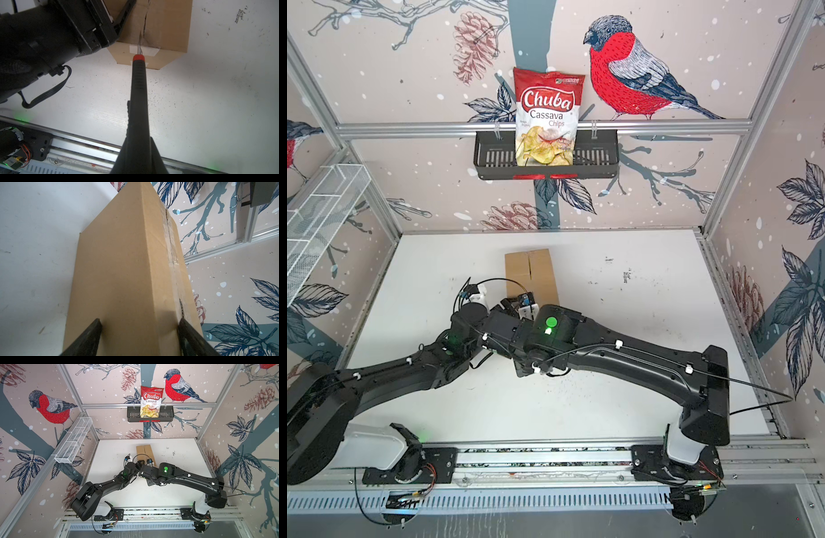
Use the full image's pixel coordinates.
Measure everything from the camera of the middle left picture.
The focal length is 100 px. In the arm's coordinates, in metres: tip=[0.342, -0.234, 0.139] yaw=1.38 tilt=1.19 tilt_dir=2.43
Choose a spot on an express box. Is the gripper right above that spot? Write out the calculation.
Express box: at (117, 272)
Going straight down, the gripper lands at: (138, 323)
Gap right in the image ≈ -0.026 m
Gap up in the image ≈ 0.042 m
Image right, in the arm's axes = (cos(yaw), sin(yaw)) = (cos(1.38), sin(1.38)) = (0.190, 0.982)
Image up, in the arm's axes = (-sin(yaw), cos(yaw)) = (-0.982, 0.190)
Move = gap right · image right + gap up · image up = -0.026 · (0.190, 0.982) + 0.042 · (-0.982, 0.190) = (-0.046, -0.018) m
Target = tip + move = (0.342, -0.234) + (-0.046, -0.018) = (0.296, -0.252) m
Length of the move = √((-0.046)² + (-0.018)²) = 0.049 m
Lined up (within 0.02 m)? 0.049 ≥ 0.02, so no
